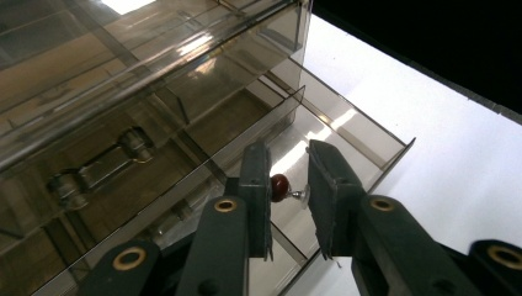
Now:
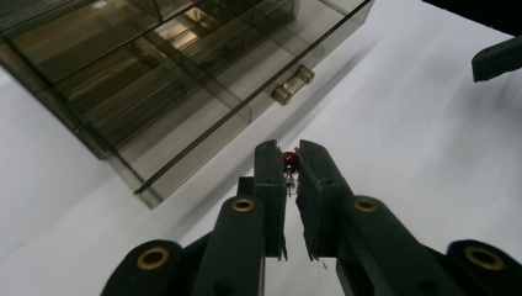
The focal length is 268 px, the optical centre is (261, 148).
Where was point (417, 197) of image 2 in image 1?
out of view
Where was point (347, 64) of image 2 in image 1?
hidden
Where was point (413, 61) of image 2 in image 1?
[457, 207]
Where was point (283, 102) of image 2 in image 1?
out of view
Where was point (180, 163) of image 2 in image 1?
out of view
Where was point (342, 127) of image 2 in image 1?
out of view
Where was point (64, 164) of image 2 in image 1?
out of view
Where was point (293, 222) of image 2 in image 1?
out of view
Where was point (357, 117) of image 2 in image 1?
out of view
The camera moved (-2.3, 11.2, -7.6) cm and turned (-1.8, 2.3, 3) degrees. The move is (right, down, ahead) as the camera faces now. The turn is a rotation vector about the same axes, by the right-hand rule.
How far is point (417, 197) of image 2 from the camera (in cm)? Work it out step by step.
Match in image 1: out of view, so can't triangulate
Depth by eye ≈ 18.8 cm
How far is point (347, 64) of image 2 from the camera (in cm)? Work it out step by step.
Match in image 1: hidden, so can't triangulate
Depth by eye ≈ 25.6 cm
